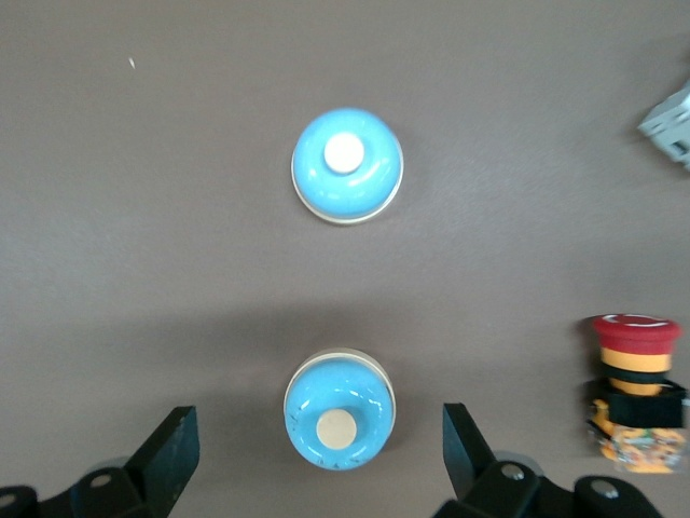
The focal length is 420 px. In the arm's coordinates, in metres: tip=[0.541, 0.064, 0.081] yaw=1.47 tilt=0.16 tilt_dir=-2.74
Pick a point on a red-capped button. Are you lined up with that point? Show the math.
Red-capped button: pixel (636, 390)
Where the gripper would land: (332, 380)
Error right in the image: about 0.154 m
Error up in the image: about -0.006 m
Image right, in the arm's axes = (cos(yaw), sin(yaw)) = (cos(1.47), sin(1.47)) = (0.101, 0.995)
Image up, in the arm's axes = (-sin(yaw), cos(yaw)) = (-0.995, 0.101)
Move = error right * image right + error up * image up = 0.154 * (0.101, 0.995) + (-0.006) * (-0.995, 0.101) = (0.022, 0.153) m
Target = tip + move = (0.541, 0.064) + (0.022, 0.153) = (0.563, 0.217) m
Distance to move = sqrt(0.022^2 + 0.153^2) = 0.155 m
Lined up (within 0.02 m)? 0.155 >= 0.02, so no
